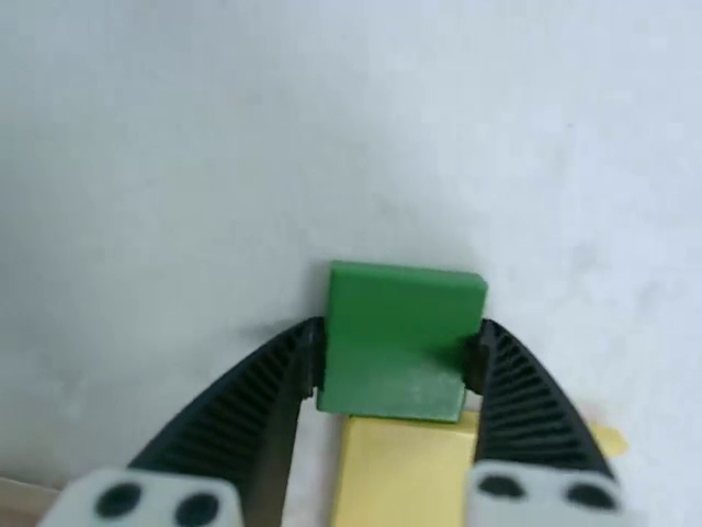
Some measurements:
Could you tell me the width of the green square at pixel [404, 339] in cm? 3.3
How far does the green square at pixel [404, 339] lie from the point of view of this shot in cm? 12.6
